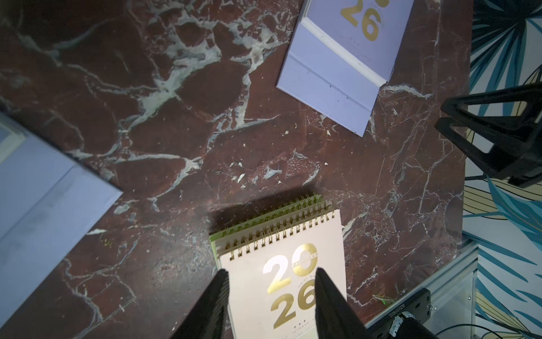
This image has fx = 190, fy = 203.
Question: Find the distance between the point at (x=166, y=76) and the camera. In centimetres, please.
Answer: 18.2 cm.

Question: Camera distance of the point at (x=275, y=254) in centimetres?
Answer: 20.3 cm.

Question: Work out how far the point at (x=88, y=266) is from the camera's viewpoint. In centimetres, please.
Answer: 17.7 cm.

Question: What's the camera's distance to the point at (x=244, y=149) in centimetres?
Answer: 22.1 cm.

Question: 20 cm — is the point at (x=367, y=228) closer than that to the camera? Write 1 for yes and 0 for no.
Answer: 0

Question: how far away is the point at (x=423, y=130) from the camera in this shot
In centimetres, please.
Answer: 34.5 cm.

